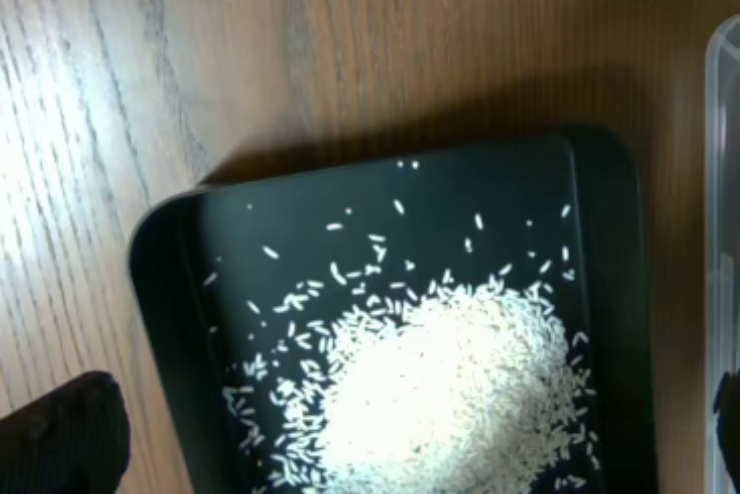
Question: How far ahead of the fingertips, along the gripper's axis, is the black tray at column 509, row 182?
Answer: 179 mm

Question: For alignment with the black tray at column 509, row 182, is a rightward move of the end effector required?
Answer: yes

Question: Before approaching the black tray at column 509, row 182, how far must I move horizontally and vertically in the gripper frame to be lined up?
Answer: right: 39 mm, then down: 55 mm

